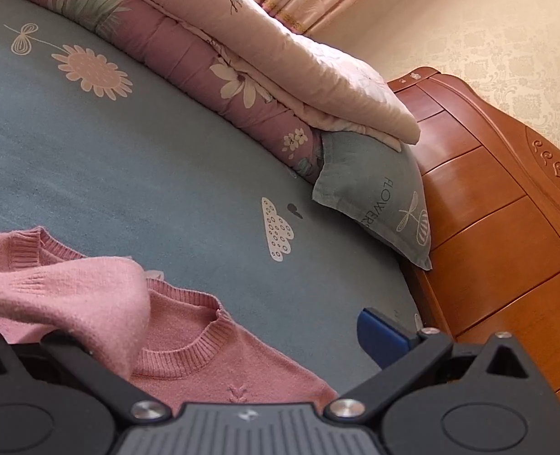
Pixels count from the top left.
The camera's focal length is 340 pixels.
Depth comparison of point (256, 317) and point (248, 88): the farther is point (248, 88).
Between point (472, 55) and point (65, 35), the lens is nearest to point (65, 35).
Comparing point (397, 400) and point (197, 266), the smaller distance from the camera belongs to point (397, 400).
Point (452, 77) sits 127 cm from the camera.
